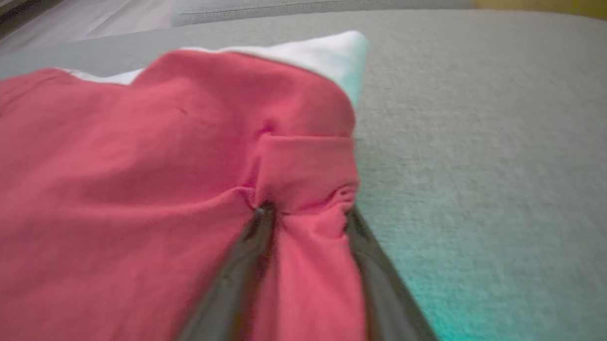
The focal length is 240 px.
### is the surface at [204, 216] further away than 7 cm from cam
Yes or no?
Yes.

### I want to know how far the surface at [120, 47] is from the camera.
24 cm or so.

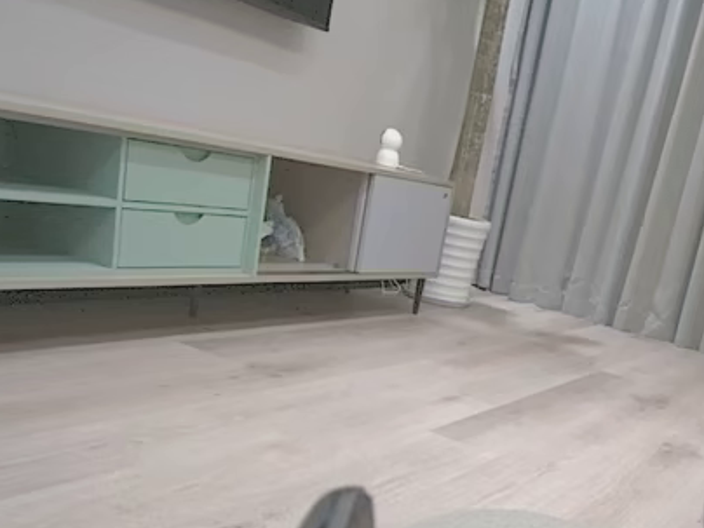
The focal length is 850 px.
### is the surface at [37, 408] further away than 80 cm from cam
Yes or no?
Yes.

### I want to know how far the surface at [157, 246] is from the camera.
215 cm or so.

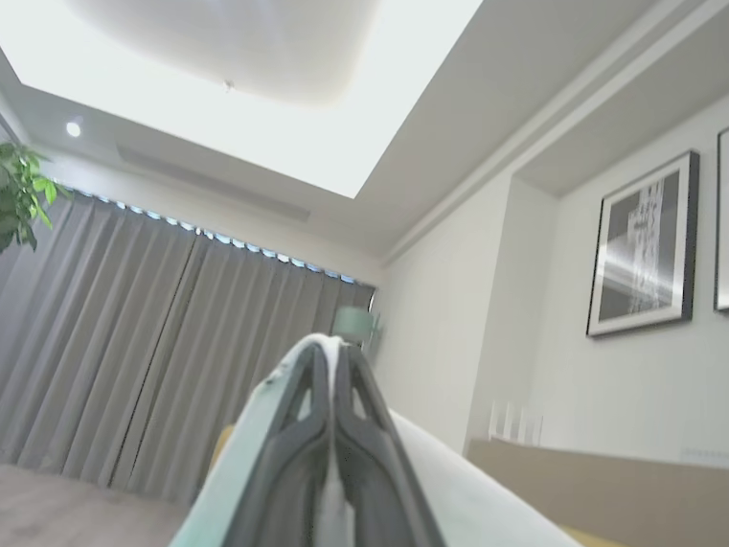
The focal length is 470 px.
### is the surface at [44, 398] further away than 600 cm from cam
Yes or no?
No.

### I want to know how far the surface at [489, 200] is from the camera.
248 cm or so.

